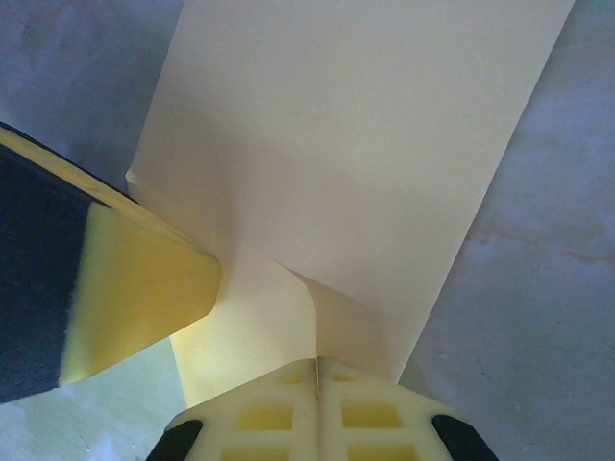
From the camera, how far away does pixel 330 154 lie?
95 mm

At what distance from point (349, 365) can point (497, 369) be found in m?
0.034

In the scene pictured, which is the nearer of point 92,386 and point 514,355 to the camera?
point 514,355

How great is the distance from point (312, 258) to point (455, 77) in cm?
5.5

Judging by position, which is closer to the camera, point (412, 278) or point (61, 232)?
point (61, 232)

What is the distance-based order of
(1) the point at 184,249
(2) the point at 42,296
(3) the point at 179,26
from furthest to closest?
(3) the point at 179,26 → (1) the point at 184,249 → (2) the point at 42,296

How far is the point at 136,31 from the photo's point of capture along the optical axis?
0.118 meters

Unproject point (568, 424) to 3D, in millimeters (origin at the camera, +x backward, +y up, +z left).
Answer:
(-77, -40, -54)

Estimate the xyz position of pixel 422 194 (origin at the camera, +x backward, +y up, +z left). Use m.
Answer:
(-0.087, 0.009, -0.026)

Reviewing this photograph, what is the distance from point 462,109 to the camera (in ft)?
0.276

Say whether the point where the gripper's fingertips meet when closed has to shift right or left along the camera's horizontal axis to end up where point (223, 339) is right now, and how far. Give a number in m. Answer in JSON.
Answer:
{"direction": "left", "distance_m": 0.026}

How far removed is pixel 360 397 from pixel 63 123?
0.435 ft

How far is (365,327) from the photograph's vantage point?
0.302 feet

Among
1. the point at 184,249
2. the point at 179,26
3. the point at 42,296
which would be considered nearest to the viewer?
the point at 42,296

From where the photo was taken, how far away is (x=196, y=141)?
0.110 metres

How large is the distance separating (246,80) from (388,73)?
0.040 meters

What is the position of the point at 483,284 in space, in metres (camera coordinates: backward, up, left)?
(-0.083, -0.012, -0.039)

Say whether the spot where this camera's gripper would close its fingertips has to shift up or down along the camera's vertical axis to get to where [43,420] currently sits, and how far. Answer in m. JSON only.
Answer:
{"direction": "down", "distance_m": 0.032}

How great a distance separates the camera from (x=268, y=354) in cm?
10.2

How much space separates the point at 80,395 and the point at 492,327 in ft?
0.434

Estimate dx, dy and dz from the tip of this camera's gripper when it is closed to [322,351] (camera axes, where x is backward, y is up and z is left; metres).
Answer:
(-0.003, 0.006, -0.001)

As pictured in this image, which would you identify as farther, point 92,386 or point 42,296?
point 92,386

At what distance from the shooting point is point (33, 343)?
0.066m

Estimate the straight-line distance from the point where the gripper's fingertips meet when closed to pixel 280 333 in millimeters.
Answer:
15

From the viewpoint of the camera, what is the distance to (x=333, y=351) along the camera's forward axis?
9.5cm

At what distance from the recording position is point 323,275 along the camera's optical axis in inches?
3.78
